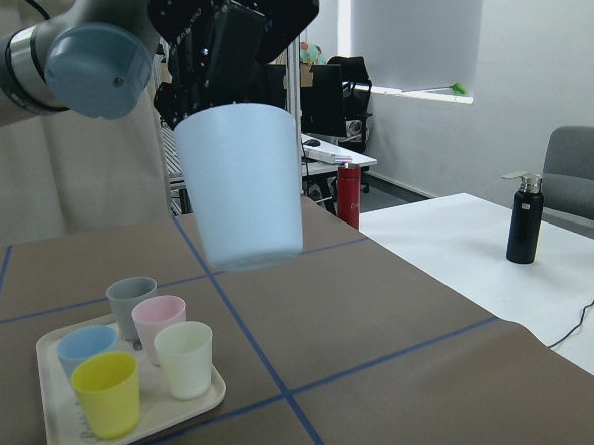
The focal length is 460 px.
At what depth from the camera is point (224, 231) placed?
31.6 centimetres

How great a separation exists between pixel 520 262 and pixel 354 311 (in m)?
0.606

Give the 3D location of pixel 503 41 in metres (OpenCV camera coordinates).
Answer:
(1.270, -1.116, 2.832)

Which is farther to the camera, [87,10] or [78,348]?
[78,348]

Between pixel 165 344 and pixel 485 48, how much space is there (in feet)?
9.853

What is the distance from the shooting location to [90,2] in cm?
38.3

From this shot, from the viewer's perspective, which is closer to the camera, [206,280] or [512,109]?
[206,280]

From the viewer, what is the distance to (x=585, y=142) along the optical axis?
2.241 m

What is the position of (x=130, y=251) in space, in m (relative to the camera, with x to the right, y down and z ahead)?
(-0.394, 0.068, 1.111)

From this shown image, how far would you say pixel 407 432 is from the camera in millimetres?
566

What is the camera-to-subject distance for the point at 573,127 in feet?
7.545

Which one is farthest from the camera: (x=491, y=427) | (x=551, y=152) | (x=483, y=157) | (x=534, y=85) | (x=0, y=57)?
(x=483, y=157)

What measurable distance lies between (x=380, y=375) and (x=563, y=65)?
2.526 meters

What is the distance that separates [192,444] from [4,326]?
0.474m

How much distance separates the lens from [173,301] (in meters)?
0.723

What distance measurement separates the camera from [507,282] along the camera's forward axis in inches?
43.81

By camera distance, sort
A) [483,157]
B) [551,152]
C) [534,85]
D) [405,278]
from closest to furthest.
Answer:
[405,278] < [551,152] < [534,85] < [483,157]

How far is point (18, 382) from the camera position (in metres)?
0.681

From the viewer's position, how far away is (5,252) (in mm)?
1130

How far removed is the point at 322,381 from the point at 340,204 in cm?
73.6

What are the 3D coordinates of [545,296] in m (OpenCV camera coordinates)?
(0.568, 0.169, 1.048)

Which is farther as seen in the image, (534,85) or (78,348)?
(534,85)

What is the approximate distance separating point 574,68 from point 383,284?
2240 mm
